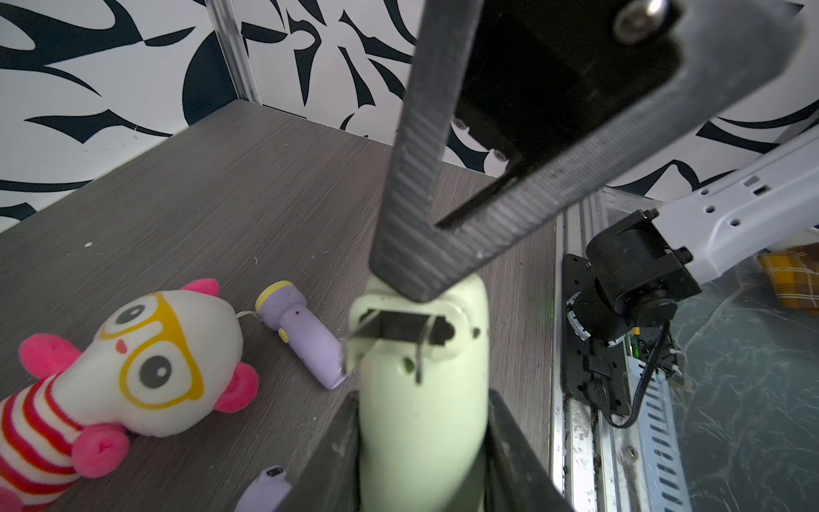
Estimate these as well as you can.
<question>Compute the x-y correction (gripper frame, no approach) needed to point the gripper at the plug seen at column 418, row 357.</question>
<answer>Right: 0.000 m; up: 0.041 m</answer>
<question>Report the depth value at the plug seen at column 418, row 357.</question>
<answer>Approx. 0.061 m</answer>
